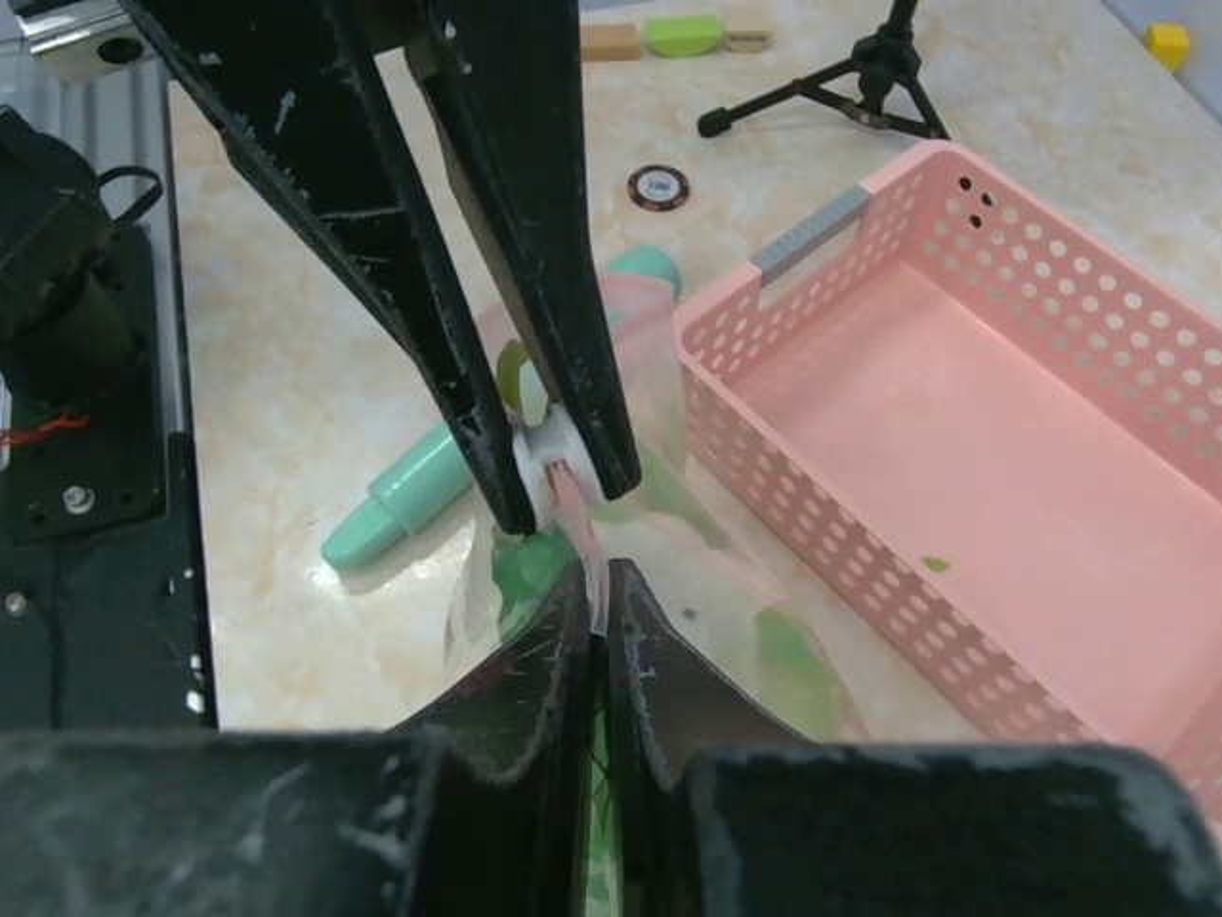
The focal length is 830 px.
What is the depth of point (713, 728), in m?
0.078
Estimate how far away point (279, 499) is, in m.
0.416
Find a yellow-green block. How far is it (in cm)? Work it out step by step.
Pixel: (682, 37)
Edges: (644, 36), (720, 36)
Apparent size = 720 - 644 = 76 px
Actual size: about 5.5 cm
Distance from the camera = focal length * actual size / apparent size = 830 * 5.5 / 76 = 60.1 cm
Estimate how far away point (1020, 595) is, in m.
0.403
